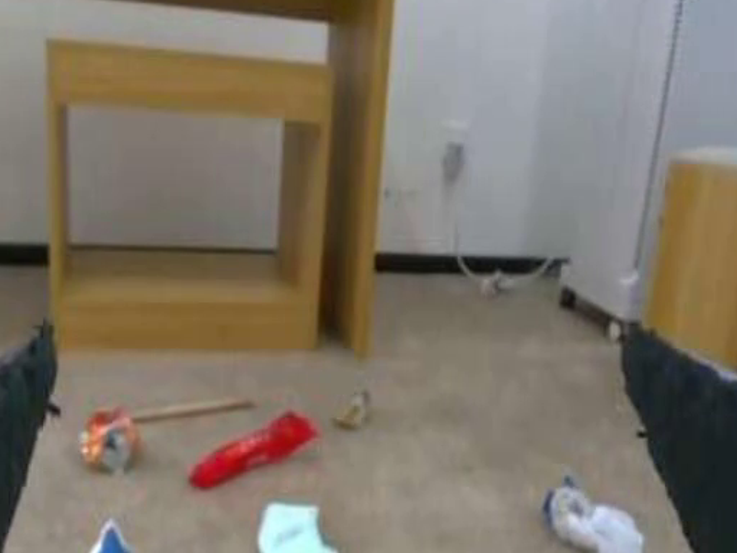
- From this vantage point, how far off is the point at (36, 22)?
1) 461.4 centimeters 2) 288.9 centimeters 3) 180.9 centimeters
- 3
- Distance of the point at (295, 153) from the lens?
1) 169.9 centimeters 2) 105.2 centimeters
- 1
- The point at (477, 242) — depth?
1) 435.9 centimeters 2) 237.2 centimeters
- 2
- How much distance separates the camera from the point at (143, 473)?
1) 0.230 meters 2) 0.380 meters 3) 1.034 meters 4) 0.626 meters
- 3
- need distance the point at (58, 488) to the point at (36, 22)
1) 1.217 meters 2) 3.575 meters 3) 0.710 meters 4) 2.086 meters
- 1
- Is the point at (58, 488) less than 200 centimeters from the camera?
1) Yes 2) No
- 1
